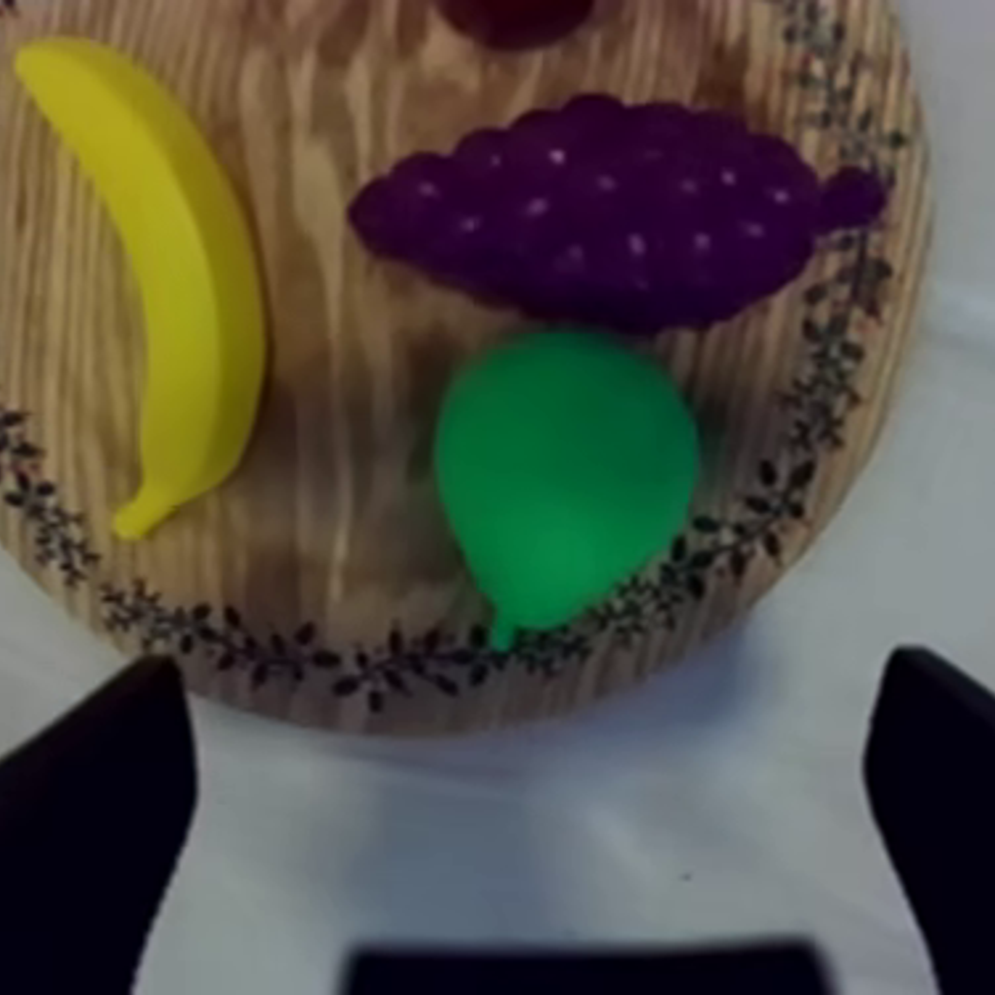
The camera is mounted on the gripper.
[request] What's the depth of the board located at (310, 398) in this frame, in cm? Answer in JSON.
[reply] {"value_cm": 31}
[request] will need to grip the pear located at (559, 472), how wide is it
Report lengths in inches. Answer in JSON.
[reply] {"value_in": 3}
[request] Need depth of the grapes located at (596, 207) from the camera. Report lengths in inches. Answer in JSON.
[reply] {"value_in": 9}
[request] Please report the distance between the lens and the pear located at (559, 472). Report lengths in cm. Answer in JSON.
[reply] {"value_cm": 26}
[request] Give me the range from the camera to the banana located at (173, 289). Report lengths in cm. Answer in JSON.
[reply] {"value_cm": 27}
